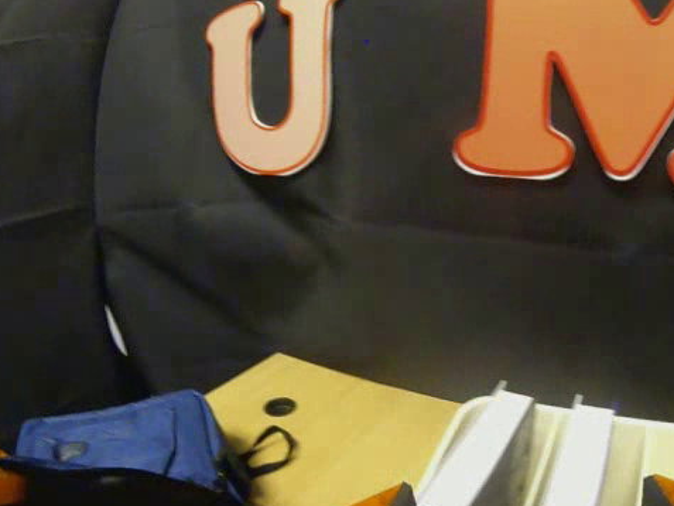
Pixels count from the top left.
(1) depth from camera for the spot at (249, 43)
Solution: Around 53.9 cm
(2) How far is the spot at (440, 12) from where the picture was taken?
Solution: Around 38.6 cm
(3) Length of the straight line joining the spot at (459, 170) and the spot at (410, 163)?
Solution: Around 5.7 cm
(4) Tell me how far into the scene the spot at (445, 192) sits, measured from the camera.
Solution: Around 45.3 cm
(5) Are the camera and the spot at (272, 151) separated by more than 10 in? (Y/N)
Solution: Y
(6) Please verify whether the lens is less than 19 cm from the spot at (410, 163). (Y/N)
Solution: N
